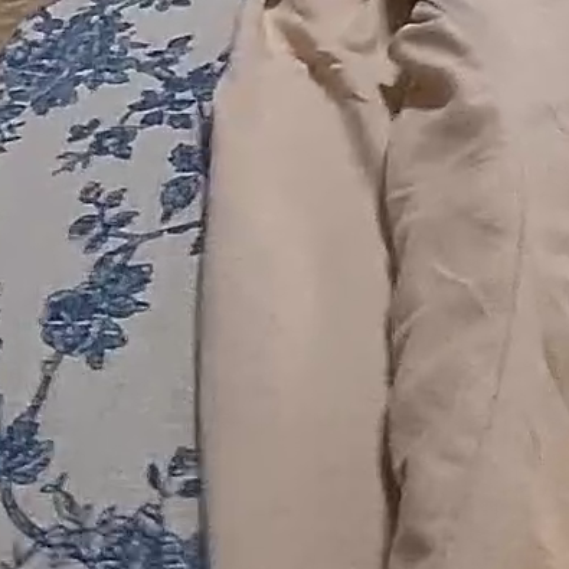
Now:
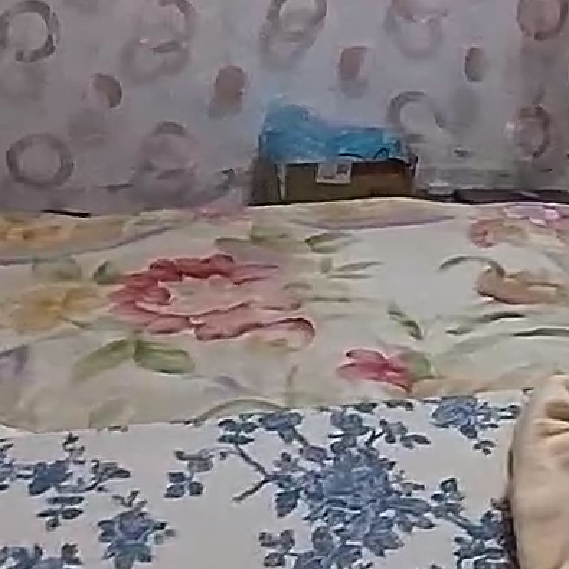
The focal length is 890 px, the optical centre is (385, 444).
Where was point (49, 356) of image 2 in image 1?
hidden
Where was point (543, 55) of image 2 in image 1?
out of view
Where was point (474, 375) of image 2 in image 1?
out of view
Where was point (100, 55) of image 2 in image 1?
out of view
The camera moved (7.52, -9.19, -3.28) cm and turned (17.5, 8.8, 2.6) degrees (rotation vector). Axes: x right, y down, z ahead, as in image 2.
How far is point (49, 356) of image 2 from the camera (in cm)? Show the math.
Match in image 1: hidden, so can't triangulate
Estimated depth ≈ 102.3 cm
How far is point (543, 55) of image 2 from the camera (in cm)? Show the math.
Match in image 1: out of view, so can't triangulate
Estimated depth ≈ 207.9 cm
